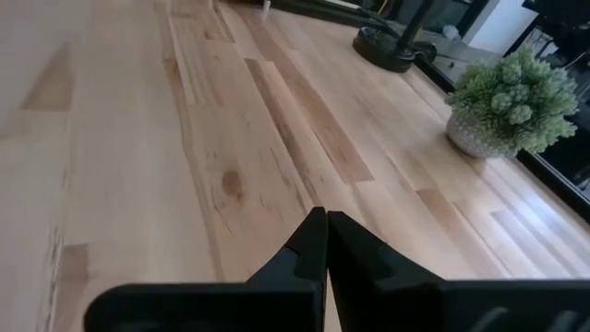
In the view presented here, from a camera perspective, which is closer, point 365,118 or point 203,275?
point 203,275

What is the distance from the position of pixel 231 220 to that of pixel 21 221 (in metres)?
0.121

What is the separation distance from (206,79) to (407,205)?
0.260 m

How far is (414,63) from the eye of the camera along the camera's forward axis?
0.650 m

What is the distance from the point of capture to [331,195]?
10.89 inches

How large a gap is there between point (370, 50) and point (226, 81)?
1.068 ft

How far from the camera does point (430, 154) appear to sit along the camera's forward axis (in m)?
0.395

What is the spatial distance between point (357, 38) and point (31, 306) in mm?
598

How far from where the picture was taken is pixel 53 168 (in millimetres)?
207

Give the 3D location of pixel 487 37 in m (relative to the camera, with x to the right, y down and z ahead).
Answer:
(2.621, -1.750, 4.010)

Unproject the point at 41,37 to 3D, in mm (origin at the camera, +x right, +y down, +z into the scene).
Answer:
(-252, -128, 302)

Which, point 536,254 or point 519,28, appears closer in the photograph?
point 536,254

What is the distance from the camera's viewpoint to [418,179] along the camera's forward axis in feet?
1.128

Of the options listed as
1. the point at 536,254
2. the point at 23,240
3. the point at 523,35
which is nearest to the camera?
the point at 23,240

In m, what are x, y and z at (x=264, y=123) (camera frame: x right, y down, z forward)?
(-0.032, -0.046, 0.324)

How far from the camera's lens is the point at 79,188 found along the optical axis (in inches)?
7.95

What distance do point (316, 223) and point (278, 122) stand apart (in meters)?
0.253

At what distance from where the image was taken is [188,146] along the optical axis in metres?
0.263

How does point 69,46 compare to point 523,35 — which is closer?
point 69,46

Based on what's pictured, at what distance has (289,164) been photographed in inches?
11.36

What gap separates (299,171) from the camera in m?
0.287

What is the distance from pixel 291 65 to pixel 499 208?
13.20 inches

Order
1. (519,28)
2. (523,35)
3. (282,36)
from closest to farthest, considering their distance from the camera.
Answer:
(282,36) < (523,35) < (519,28)
